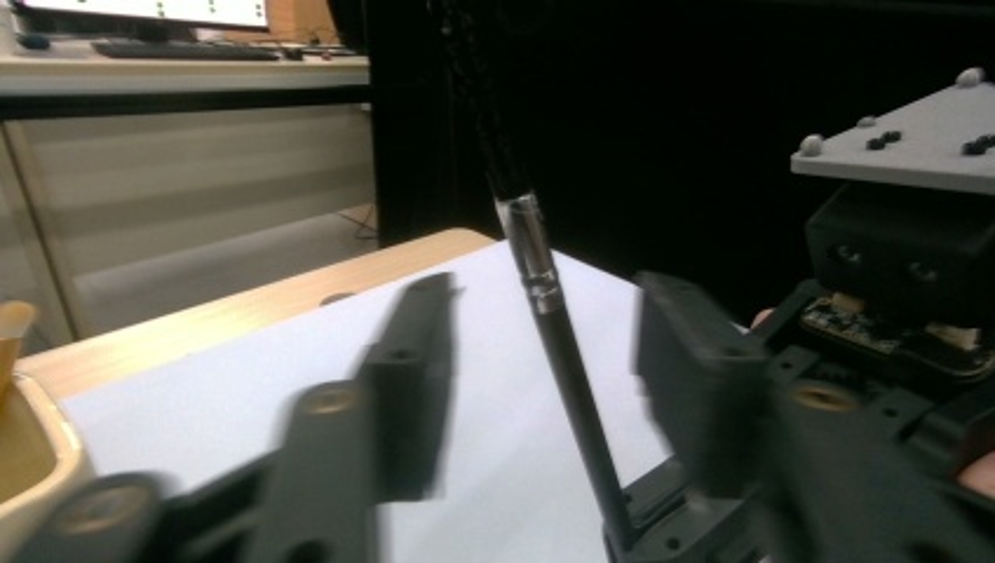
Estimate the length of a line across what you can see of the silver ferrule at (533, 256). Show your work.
True size ≈ 2.0 cm
Edge pixels: (515, 199), (552, 311)
Apparent size = √((552 − 515)² + (311 − 199)²) = 118 px
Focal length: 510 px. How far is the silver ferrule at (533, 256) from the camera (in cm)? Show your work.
Depth = focal length × true size / apparent size = 510 × 2.0 / 118 = 8.6 cm
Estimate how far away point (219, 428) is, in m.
0.320
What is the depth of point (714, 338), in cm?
7.8
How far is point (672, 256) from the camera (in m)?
1.171
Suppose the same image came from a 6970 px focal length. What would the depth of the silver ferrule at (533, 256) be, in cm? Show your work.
Depth = focal length × true size / apparent size = 6970 × 2.0 / 118 = 118.1 cm
